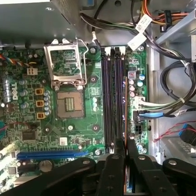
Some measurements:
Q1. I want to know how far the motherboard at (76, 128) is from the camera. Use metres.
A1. 0.276

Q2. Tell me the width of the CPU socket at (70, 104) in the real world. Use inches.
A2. 1.6

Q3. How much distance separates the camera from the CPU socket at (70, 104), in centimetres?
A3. 27.3

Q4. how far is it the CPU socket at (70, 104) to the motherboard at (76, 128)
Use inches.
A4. 1.5

